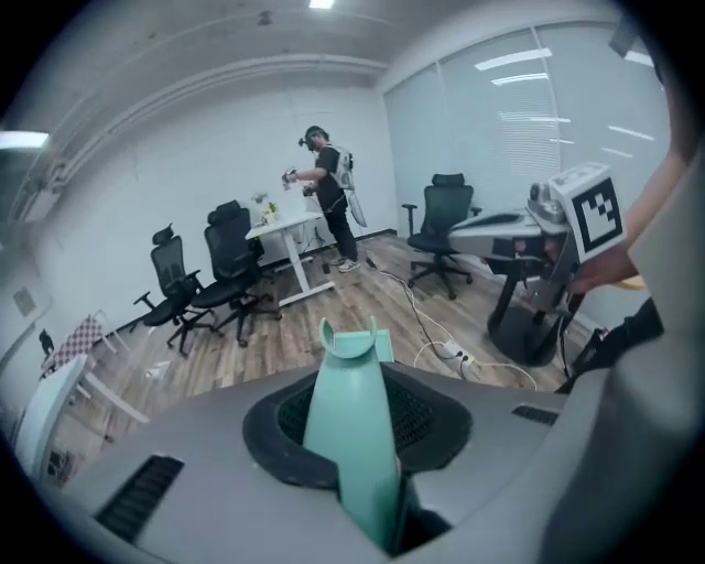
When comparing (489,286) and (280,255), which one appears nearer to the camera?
(489,286)

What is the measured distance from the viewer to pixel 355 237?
9.443 ft

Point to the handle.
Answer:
[351, 431]

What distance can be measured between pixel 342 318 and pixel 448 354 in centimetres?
83.2

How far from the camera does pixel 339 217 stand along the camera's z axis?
1755 millimetres

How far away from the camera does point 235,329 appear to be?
4.509ft

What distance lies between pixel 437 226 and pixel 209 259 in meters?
3.095

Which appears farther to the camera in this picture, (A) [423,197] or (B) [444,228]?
(A) [423,197]

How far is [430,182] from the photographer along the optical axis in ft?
6.287

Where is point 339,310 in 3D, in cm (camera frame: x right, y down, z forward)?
(-12.1, 24.6, 144.8)

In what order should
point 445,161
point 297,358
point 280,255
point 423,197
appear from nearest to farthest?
point 297,358 → point 445,161 → point 423,197 → point 280,255

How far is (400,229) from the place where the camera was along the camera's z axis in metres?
2.918

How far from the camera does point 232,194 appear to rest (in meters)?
1.840

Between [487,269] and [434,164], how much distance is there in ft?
4.746

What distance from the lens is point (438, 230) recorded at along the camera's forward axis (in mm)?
1606

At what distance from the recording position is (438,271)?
1500 millimetres

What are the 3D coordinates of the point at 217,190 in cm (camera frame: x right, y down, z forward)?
(-186.1, -126.6, 172.3)

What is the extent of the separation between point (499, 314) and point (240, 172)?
3225 millimetres
